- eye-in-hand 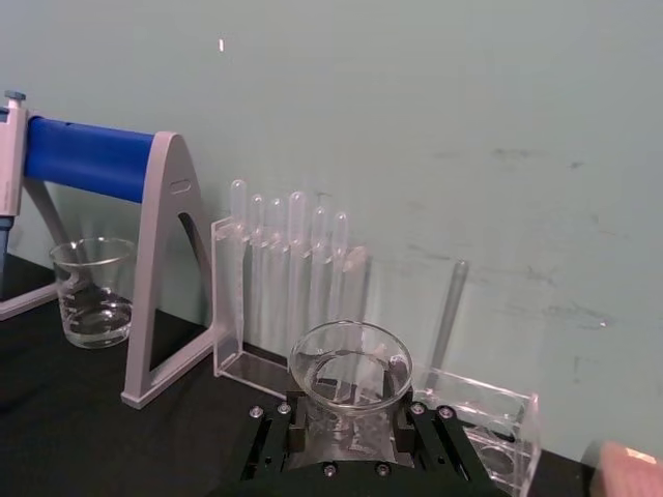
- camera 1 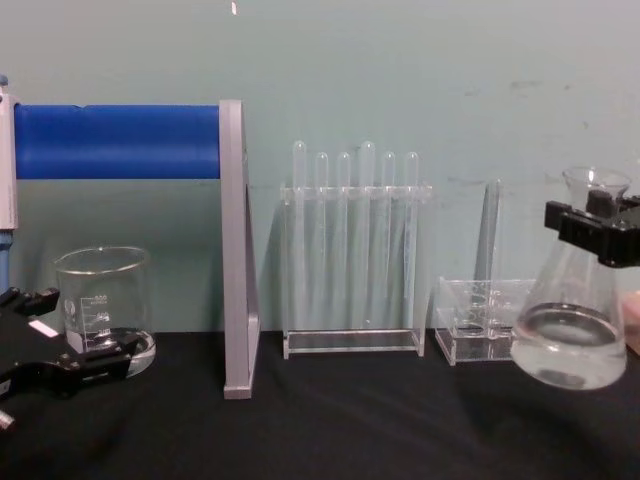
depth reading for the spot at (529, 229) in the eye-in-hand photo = 354 millimeters
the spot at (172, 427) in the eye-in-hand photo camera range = 401 millimeters
